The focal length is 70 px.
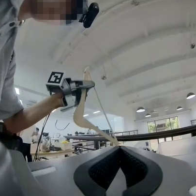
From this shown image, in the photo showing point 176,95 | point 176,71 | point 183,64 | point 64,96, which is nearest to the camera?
point 64,96

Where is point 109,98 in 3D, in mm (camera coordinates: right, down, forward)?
(716, -7, 4612)

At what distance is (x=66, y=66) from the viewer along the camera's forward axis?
2.91 m

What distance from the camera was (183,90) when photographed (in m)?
2.99

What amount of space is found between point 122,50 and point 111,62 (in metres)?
0.71

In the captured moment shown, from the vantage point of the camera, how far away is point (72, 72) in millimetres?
3075

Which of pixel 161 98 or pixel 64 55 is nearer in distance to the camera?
pixel 64 55

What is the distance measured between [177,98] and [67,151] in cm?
768.4

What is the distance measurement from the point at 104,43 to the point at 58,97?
266.3 cm

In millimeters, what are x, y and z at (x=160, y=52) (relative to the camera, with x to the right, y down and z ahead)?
(2267, -1939, 2029)

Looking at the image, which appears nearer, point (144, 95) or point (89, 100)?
point (89, 100)

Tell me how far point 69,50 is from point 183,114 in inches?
343.26

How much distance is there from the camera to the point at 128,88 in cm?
443.5

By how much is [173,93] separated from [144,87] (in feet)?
8.43

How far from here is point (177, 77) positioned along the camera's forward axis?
8.437 ft

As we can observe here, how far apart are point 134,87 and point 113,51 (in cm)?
270.0

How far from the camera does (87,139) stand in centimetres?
134.1

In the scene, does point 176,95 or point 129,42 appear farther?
point 176,95

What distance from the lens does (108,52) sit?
8.277ft

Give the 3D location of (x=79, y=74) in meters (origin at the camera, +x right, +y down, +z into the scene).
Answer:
(-0.845, -1.033, 3.312)

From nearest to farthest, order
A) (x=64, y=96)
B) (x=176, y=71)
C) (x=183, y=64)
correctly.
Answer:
(x=64, y=96) → (x=183, y=64) → (x=176, y=71)

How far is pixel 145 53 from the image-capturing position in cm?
228.2

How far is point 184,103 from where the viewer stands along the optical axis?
3.48 m
